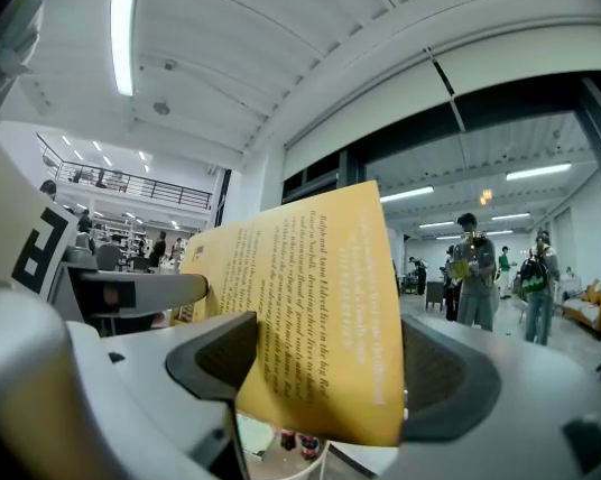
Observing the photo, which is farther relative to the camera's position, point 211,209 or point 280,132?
point 211,209

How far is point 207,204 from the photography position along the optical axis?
714.6 cm

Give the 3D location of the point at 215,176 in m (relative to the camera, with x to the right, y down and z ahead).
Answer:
(-3.886, -2.815, 7.092)

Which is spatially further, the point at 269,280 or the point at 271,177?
the point at 271,177

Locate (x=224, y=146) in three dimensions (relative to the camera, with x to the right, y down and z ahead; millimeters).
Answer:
(-1262, -1495, 2450)

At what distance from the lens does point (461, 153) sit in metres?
1.644

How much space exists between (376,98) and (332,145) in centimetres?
49.0

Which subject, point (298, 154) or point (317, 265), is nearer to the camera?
point (317, 265)

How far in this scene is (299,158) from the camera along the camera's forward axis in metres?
1.609

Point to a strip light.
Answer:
(126, 36)

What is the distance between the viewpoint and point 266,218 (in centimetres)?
14.3

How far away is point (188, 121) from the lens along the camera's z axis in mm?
1820

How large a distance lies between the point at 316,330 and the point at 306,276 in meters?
0.035

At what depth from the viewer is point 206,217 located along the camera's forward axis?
714.9cm

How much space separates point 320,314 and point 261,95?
7.048 ft

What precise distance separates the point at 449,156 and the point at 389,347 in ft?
10.178

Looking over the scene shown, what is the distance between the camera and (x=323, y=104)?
4.117ft

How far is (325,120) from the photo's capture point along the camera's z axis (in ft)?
4.425
